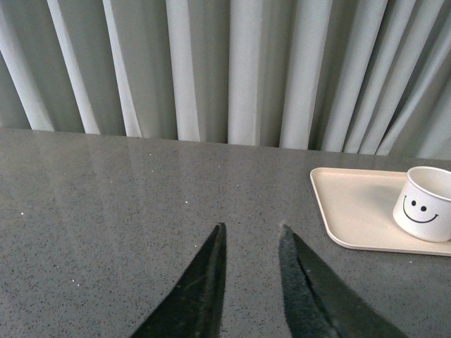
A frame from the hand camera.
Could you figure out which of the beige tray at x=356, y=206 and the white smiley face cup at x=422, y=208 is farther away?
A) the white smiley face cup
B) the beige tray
B
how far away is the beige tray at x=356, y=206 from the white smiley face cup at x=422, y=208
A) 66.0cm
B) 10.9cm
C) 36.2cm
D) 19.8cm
B
